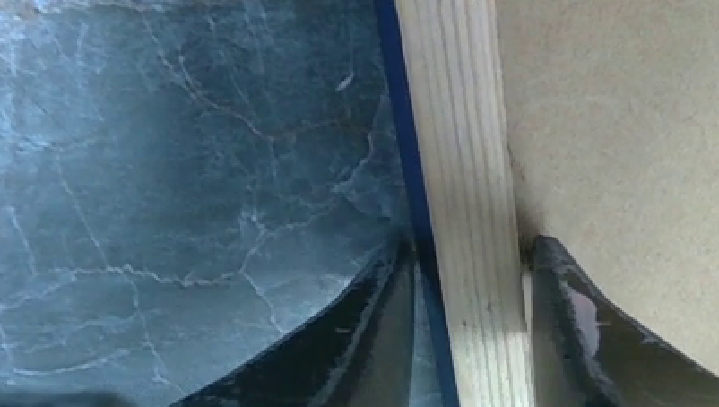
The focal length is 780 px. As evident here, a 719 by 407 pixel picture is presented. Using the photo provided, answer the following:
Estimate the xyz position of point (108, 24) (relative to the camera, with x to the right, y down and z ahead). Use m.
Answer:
(-0.037, -0.027, 0.122)

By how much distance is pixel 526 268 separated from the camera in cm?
14.9

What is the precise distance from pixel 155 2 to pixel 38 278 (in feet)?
0.169

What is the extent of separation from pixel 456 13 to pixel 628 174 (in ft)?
0.169

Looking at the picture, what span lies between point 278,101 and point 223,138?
11mm

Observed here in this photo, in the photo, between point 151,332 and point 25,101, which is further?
point 151,332

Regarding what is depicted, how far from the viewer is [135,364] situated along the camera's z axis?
0.152 metres

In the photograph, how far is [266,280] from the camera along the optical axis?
14.9 cm

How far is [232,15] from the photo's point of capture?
0.410ft

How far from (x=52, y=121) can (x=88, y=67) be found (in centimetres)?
1.0

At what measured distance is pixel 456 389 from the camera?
0.506ft

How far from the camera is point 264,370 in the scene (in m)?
0.090

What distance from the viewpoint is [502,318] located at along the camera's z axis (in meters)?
0.147

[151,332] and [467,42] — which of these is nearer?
[467,42]

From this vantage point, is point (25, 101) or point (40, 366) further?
point (40, 366)

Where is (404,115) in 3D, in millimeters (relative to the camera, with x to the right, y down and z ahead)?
(8, -15, 131)

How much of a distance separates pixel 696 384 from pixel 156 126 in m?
0.092

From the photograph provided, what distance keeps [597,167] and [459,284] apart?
34mm

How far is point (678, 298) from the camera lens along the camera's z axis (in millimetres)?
162

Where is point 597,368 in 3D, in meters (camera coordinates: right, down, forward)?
(0.026, 0.018, 0.083)

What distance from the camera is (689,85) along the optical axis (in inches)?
5.42
